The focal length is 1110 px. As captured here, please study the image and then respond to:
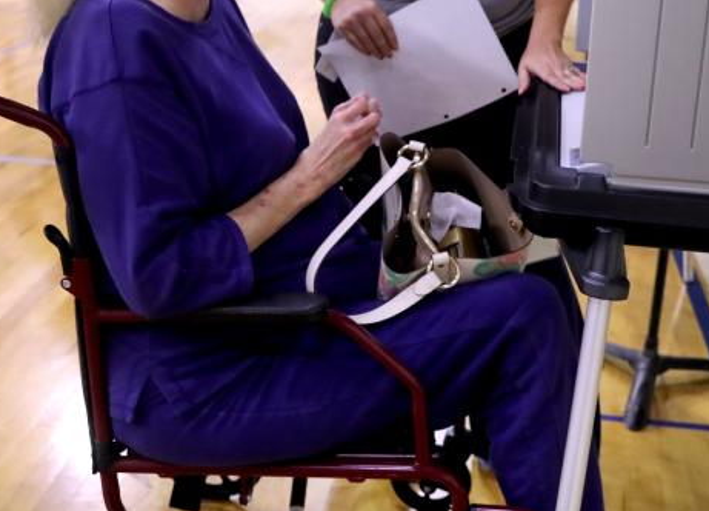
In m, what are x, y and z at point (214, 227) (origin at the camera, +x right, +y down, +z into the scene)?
(-0.16, -0.03, 1.23)

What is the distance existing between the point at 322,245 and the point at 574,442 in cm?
36

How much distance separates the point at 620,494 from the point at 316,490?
53 centimetres

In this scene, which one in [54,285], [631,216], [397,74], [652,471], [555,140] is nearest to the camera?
[631,216]

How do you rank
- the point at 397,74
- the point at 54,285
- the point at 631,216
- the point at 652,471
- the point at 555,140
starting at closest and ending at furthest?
1. the point at 631,216
2. the point at 555,140
3. the point at 397,74
4. the point at 652,471
5. the point at 54,285

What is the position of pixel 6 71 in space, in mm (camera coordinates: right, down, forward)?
(-1482, -782, 4626)

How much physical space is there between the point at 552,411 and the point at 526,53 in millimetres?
561

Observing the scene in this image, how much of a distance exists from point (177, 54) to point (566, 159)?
45 centimetres

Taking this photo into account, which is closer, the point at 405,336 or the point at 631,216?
the point at 631,216

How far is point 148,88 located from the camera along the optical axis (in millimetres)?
1190

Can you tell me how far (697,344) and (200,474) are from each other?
1.54m

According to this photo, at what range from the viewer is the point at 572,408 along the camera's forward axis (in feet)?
3.74

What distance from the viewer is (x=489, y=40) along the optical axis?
5.11ft

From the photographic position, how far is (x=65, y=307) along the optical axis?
8.49 ft

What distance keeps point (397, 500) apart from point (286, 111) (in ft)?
2.57

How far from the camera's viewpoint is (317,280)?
4.52ft

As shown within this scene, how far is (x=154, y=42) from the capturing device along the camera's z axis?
1208 millimetres

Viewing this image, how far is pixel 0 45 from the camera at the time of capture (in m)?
5.09

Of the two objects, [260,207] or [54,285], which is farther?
[54,285]

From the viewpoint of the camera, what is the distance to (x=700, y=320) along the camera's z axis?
2.65 m

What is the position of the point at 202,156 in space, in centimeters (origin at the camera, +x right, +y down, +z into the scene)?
(-17, -11, 125)

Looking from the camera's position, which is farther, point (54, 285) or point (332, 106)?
point (54, 285)

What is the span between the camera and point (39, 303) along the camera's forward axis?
2.62 m
